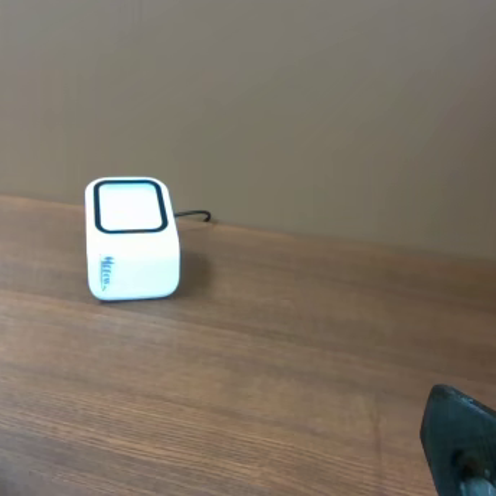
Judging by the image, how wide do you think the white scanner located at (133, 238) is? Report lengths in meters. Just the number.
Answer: 0.087
